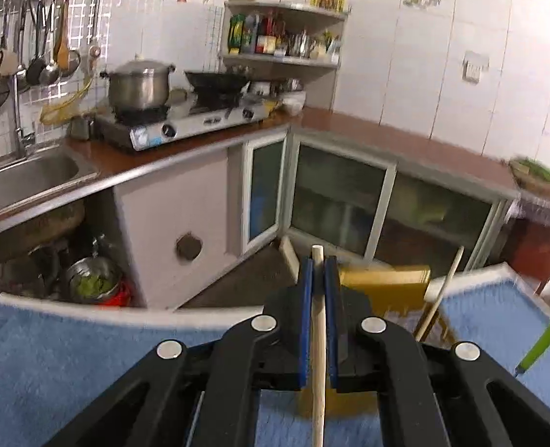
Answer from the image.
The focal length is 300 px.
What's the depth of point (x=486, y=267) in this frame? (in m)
approx. 1.455 m

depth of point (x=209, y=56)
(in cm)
approx. 153.5 cm

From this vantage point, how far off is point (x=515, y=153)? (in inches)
approx. 50.1 in

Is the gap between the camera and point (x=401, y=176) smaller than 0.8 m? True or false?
false

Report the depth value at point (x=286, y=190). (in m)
approx. 1.589 m

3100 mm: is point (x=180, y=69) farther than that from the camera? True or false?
false

